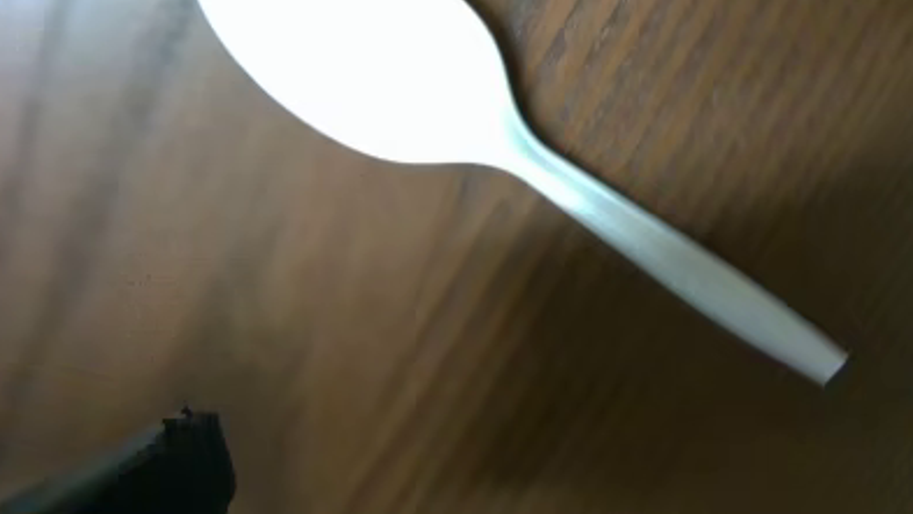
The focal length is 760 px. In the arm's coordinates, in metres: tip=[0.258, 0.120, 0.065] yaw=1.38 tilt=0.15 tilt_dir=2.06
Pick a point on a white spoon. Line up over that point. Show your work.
White spoon: at (349, 33)
Spot straight below the gripper: (522, 212)
Error right in the image ≈ -0.034 m
Error up in the image ≈ 0.040 m
Image right, in the arm's axes = (cos(yaw), sin(yaw)) = (cos(1.38), sin(1.38)) = (0.190, 0.982)
Image up, in the arm's axes = (-sin(yaw), cos(yaw)) = (-0.982, 0.190)
Move = error right * image right + error up * image up = -0.034 * (0.190, 0.982) + 0.040 * (-0.982, 0.190) = (-0.046, -0.026) m
Goal = tip + move = (0.258, 0.120) + (-0.046, -0.026) = (0.212, 0.094) m
Length of the move = sqrt((-0.046)^2 + (-0.026)^2) = 0.053 m
Lined up before moving (within 0.02 m)? 0.053 >= 0.02, so no
